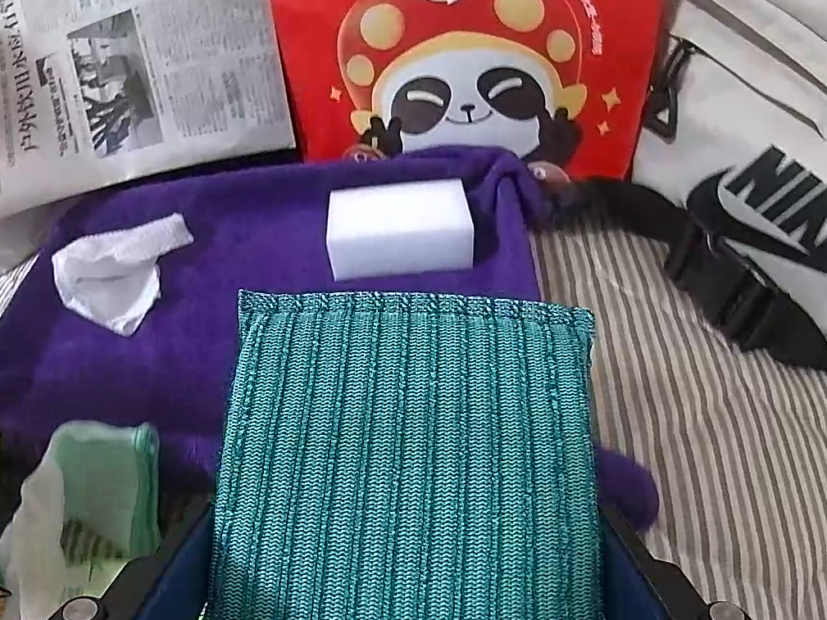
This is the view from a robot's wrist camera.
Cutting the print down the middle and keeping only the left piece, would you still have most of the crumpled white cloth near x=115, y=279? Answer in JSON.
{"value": "yes"}
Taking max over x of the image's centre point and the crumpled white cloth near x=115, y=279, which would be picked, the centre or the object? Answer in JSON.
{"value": "the centre"}
